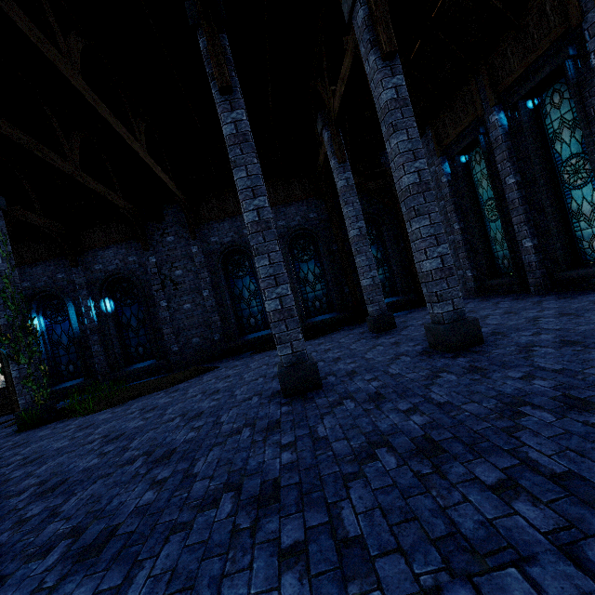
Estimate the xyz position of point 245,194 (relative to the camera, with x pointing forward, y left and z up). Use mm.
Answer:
(5324, 923, 1839)

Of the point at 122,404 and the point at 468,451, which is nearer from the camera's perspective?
the point at 468,451

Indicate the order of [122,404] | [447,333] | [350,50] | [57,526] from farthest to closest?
1. [122,404]
2. [350,50]
3. [447,333]
4. [57,526]

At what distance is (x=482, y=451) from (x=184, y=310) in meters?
12.1

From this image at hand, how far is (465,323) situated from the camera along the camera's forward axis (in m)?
5.37

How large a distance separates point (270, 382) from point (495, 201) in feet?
30.6

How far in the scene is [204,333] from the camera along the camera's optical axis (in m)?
12.8

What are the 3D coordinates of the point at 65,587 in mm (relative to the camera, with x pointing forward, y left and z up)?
(2158, 1683, -2101)

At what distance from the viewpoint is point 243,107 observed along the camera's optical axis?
539 centimetres

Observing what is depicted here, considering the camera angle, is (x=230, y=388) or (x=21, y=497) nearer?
(x=21, y=497)

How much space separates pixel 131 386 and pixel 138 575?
30.8 feet

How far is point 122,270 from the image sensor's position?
41.6 feet

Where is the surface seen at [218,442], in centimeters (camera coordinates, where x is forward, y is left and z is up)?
(403, 106, -197)

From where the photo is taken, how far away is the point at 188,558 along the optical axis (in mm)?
2133

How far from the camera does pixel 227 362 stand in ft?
37.9

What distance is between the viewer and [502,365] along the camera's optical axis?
4180 mm

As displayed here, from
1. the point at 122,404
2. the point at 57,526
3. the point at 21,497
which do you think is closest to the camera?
the point at 57,526

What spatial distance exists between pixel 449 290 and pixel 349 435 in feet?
11.5

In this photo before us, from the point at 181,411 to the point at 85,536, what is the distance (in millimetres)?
3445

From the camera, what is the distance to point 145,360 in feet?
42.7

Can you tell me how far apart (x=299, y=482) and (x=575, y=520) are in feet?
6.20

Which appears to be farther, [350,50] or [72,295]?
[72,295]

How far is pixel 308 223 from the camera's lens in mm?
13172
